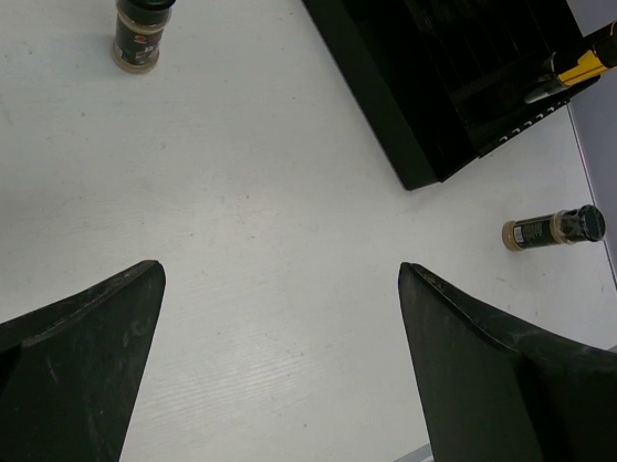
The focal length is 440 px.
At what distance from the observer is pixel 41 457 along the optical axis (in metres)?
0.08

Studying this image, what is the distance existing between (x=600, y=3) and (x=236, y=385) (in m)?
0.75

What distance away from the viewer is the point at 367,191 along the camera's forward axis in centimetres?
47.6

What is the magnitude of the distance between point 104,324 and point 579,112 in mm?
807

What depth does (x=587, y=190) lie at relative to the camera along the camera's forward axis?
65.8 centimetres

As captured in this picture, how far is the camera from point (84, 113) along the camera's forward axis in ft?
1.17

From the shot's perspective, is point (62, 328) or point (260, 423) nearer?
point (62, 328)

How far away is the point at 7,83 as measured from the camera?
1.095 feet

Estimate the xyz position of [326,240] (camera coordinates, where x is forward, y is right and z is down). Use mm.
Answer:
(446, 18, 9)

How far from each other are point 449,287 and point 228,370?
1.008 ft

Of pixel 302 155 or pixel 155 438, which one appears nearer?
pixel 155 438

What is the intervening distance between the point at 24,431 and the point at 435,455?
0.10m

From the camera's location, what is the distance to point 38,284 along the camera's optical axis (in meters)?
0.33

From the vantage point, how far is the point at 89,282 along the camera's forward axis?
34.3 centimetres

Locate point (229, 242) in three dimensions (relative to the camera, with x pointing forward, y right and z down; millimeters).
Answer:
(400, -73, 11)

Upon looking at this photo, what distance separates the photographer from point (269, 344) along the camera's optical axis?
40.4 centimetres

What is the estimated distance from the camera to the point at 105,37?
0.37 metres

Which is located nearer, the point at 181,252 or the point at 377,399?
the point at 181,252

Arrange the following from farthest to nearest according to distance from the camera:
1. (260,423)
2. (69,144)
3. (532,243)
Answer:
(532,243) > (260,423) > (69,144)

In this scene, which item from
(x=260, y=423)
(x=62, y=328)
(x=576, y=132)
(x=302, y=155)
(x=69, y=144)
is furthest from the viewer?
(x=576, y=132)

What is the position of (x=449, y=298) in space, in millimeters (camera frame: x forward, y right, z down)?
(108, 35, 17)

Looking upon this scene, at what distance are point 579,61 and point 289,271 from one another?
1.199 feet

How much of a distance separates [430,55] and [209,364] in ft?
1.28
